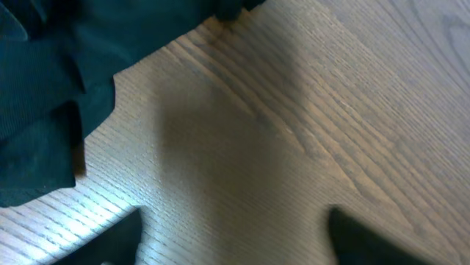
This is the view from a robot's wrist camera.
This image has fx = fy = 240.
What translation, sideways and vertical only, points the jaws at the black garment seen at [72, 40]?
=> 4.4 inches to the left; 2.3 inches up.
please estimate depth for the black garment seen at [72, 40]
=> ~6.3 inches.
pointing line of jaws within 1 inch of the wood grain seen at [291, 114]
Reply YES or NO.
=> NO.
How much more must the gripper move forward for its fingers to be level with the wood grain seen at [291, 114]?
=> ~5.5 inches.
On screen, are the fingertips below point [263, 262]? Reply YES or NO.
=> NO.
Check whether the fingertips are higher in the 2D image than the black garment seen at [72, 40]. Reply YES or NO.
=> NO.
